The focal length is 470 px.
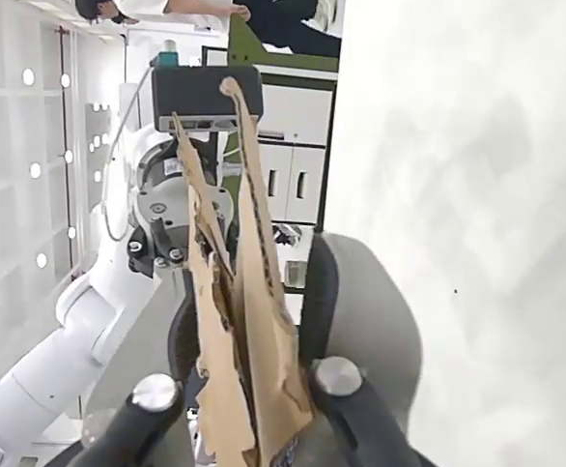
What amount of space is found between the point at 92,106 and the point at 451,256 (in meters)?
7.350

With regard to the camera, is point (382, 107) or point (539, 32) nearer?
point (539, 32)

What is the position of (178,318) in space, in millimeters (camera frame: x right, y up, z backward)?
(-24, -20, -106)

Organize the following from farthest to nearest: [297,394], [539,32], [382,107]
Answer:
[382,107] > [539,32] > [297,394]

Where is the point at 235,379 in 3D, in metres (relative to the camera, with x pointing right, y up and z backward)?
(-0.011, -0.033, -0.103)

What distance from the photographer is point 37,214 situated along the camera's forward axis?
6316 millimetres

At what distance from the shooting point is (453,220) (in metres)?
0.364

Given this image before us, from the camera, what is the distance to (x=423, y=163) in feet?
1.365

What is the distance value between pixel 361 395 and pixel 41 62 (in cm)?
747.0

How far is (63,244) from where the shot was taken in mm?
6915

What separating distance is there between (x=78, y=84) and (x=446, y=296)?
24.389 feet

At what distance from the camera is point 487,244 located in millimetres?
317

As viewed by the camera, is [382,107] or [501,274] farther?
[382,107]

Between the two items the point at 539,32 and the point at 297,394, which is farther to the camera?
the point at 539,32

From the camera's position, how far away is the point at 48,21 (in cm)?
637.7

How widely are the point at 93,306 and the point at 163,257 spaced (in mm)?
317

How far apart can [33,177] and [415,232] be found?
6.868 metres

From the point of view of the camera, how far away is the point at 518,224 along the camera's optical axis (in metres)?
0.287

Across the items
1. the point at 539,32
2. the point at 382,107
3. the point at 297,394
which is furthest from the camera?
the point at 382,107

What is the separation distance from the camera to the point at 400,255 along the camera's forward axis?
45.8cm

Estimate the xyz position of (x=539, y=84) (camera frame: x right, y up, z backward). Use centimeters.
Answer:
(15.0, 8.7, -27.3)

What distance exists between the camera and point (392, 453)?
7.4cm

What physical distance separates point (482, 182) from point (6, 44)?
22.339 feet
